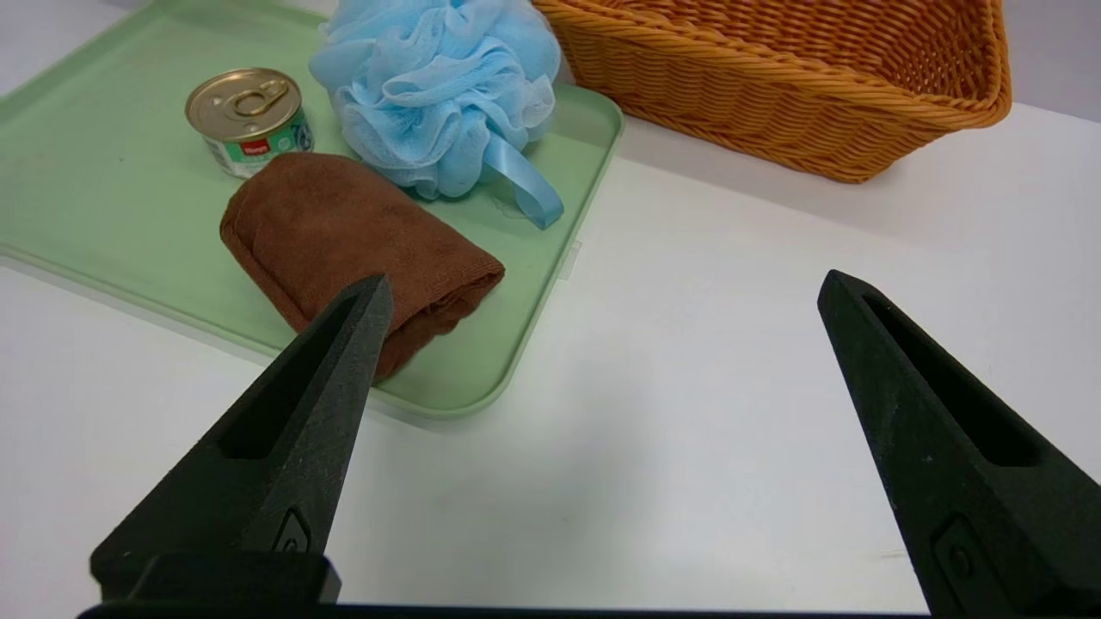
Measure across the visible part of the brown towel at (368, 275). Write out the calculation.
Actual size ≈ 12.3 cm
Opposite edges: (243, 184), (447, 332)
Apparent size = √((447 − 243)² + (332 − 184)²) = 252 px
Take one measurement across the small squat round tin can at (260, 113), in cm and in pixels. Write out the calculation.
Actual size ≈ 6.0 cm
Opposite edges: (205, 139), (300, 96)
Apparent size = √((300 − 205)² + (139 − 96)²) = 104 px
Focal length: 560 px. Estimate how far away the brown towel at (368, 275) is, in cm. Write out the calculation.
Depth = focal length × actual size / apparent size = 560 × 12.3 / 252 = 27.3 cm
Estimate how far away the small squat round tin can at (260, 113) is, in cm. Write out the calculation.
Depth = focal length × actual size / apparent size = 560 × 6.0 / 104 = 32.3 cm
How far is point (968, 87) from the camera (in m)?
0.333
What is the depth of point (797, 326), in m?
0.319
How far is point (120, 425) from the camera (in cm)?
26.3
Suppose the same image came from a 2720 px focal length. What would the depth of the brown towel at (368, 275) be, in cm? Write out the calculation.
Depth = focal length × actual size / apparent size = 2720 × 12.3 / 252 = 132.8 cm
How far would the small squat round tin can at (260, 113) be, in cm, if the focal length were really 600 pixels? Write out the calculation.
Depth = focal length × actual size / apparent size = 600 × 6.0 / 104 = 34.6 cm
